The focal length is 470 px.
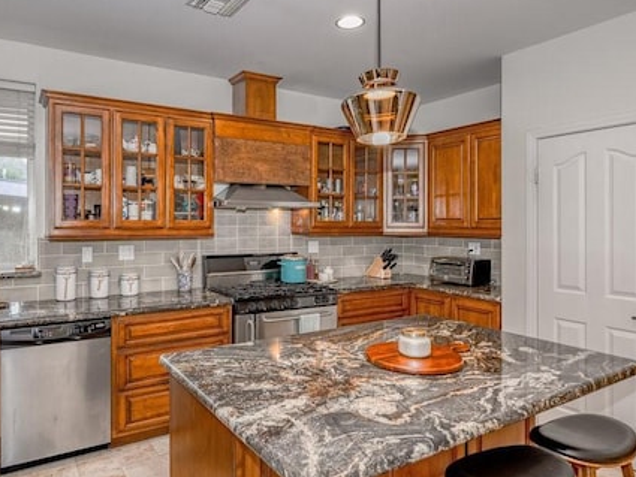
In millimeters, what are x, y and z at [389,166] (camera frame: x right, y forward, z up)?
(667, 4591, 695)

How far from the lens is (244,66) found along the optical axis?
3.61 meters

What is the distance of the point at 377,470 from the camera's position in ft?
3.62

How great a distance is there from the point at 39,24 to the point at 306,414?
112 inches

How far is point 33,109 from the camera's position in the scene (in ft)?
10.1

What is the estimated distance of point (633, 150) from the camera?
2.96 m

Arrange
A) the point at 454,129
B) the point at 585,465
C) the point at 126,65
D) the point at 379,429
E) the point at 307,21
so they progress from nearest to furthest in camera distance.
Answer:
the point at 379,429 → the point at 585,465 → the point at 307,21 → the point at 126,65 → the point at 454,129

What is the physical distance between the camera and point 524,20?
2984mm

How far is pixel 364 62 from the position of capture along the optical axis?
360 cm

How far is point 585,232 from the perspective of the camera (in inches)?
126

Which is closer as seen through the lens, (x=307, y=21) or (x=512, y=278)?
(x=307, y=21)

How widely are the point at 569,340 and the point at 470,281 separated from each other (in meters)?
0.95

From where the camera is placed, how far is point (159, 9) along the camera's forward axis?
2.60m

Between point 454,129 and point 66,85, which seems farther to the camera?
point 454,129

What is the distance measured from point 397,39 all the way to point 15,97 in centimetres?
266

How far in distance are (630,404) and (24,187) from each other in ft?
13.5

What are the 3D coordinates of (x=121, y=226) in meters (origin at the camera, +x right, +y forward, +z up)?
(-1.39, 3.16, 0.08)

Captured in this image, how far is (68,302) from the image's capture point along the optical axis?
303cm

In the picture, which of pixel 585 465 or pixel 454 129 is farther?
pixel 454 129

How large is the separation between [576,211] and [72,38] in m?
3.51

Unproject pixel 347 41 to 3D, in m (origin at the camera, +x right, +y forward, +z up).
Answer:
(0.19, 3.20, 1.35)

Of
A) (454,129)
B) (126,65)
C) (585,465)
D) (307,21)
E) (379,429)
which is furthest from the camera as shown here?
(454,129)

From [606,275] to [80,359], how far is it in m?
3.26
